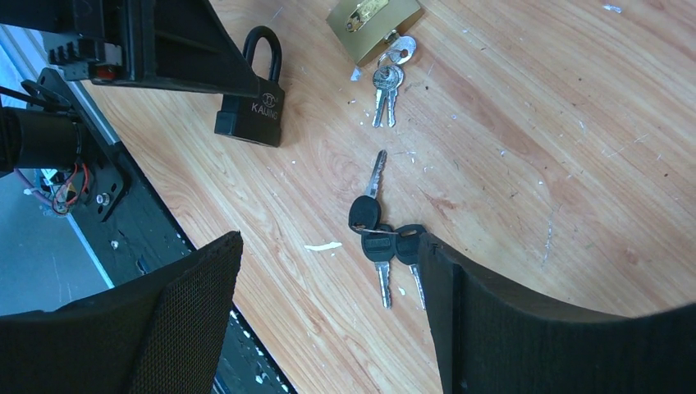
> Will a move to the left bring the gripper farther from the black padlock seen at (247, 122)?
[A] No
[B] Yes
A
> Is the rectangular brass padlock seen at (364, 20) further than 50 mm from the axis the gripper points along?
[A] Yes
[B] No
B
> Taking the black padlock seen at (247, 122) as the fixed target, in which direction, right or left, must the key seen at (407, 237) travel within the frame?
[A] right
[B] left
B
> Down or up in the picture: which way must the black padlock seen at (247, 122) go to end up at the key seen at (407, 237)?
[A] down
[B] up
A
